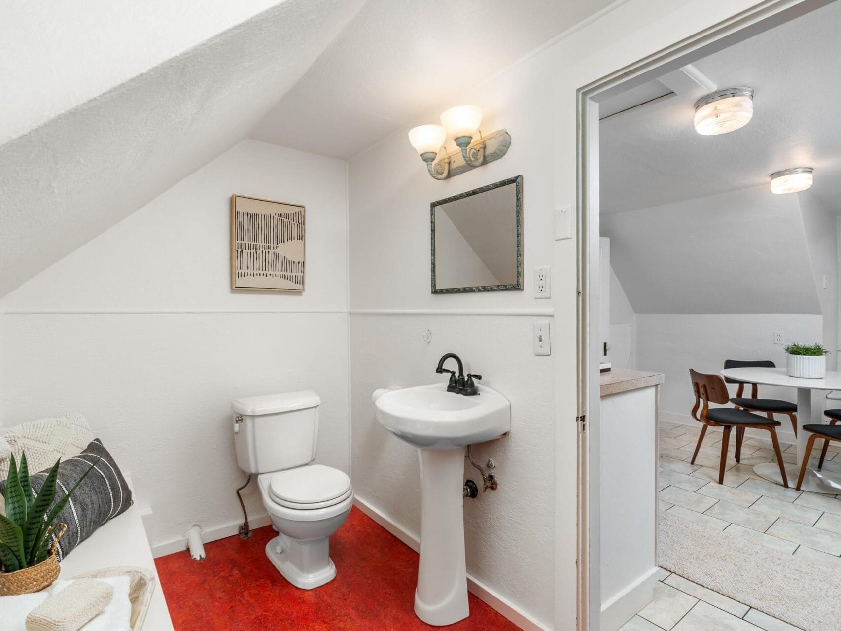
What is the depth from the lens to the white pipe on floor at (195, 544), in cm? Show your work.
Opposite edges: (192, 525), (199, 560)
Actual size across the line of sight ≈ 17.8 cm
Size in pixels = √((199 - 192)² + (560 - 525)²) = 36 px
Focal length ≈ 450 px
Depth = focal length × actual size / size in pixels = 450 × 17.8 / 36 = 222.5 cm
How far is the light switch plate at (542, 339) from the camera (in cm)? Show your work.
Opposite edges: (541, 322), (542, 356)
Actual size across the line of sight ≈ 12.5 cm
Size in pixels = √((542 - 541)² + (356 - 322)²) = 34 px
Depth = focal length × actual size / size in pixels = 450 × 12.5 / 34 = 165.4 cm
